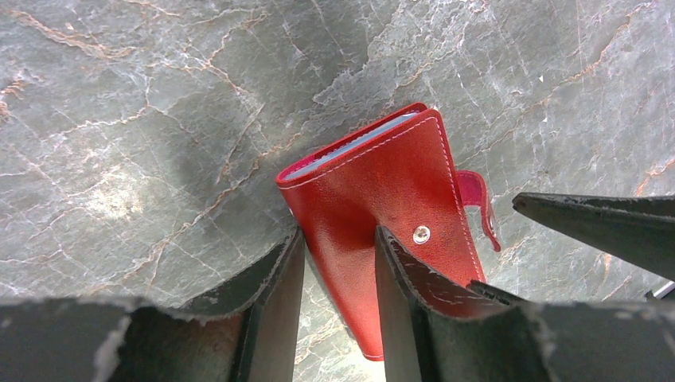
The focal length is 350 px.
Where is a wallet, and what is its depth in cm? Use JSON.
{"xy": [380, 179], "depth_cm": 14.0}
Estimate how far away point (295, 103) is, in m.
0.14
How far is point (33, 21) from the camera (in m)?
0.10
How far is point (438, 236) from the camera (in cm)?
16.0
